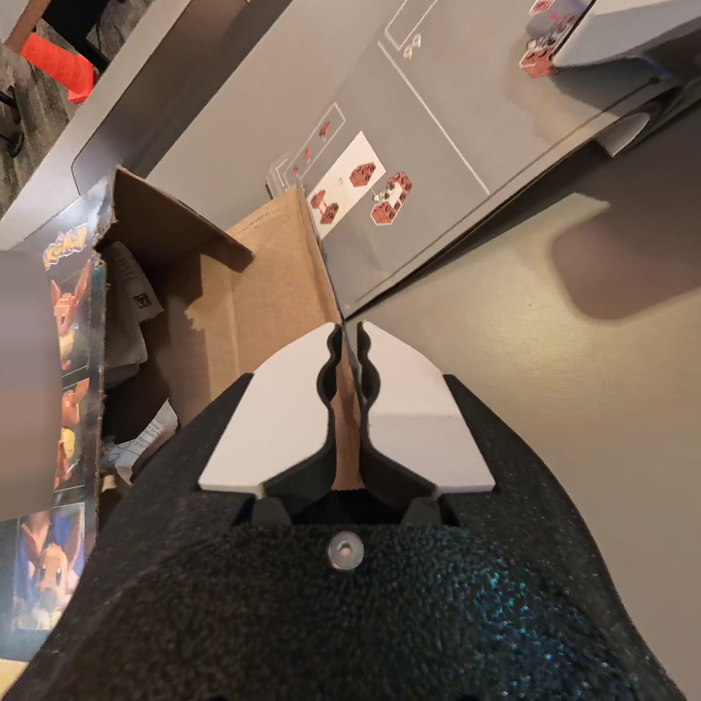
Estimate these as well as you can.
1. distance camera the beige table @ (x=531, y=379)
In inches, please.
5.4 inches
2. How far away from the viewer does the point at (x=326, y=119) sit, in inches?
7.3 inches
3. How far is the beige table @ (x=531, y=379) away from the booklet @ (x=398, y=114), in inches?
5.9 inches
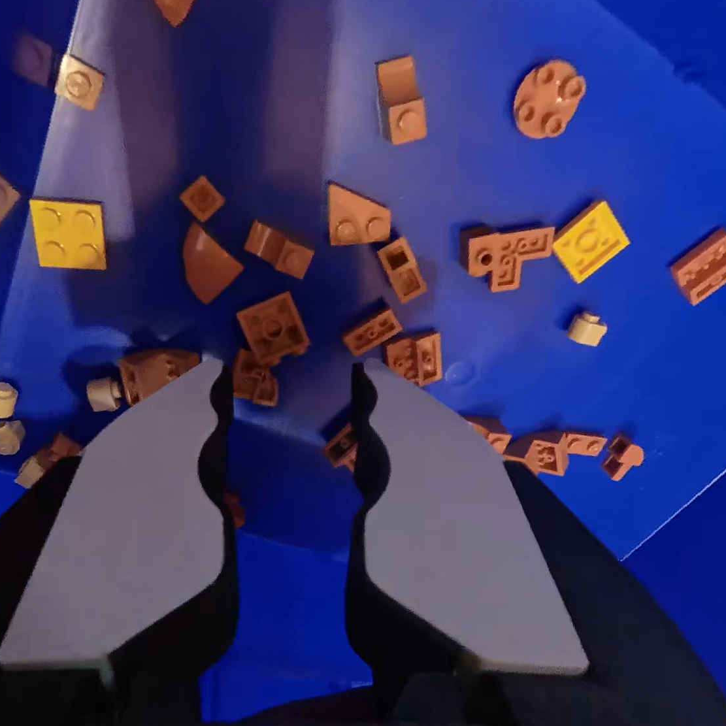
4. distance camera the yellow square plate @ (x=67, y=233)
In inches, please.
4.9 inches
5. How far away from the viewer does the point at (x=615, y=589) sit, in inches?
2.9 inches
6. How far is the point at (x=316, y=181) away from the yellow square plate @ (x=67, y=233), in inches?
2.5 inches
